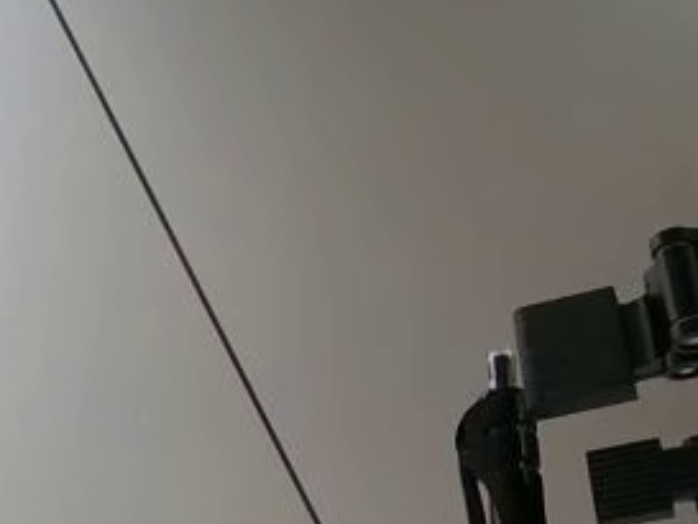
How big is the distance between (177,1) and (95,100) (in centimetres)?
11.6

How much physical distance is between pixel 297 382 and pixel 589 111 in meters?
0.45

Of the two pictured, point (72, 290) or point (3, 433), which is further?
point (72, 290)

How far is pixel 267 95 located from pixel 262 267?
0.14m

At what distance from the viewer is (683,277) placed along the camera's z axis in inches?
6.31

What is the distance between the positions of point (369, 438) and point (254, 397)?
7.8 centimetres

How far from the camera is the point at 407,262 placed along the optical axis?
725mm

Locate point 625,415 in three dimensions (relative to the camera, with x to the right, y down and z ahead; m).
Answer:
(0.216, 0.119, 0.762)

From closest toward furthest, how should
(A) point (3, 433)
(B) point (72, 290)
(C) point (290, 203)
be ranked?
(A) point (3, 433) < (B) point (72, 290) < (C) point (290, 203)

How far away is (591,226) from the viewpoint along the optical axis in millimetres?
849

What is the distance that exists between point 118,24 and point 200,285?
0.19 meters

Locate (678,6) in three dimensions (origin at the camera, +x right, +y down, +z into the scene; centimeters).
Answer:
(36.6, -28.4, 111.2)

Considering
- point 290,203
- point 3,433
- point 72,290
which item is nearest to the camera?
point 3,433

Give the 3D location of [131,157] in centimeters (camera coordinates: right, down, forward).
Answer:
(-13.1, -6.3, 65.6)

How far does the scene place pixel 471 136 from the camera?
0.82 m

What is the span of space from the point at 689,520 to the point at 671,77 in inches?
19.34

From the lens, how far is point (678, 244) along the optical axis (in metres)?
0.16

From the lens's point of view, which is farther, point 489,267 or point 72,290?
point 489,267

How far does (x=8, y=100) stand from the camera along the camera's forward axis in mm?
638

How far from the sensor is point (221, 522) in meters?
0.56

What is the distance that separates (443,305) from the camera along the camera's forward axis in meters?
0.72

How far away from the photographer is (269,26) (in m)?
0.77
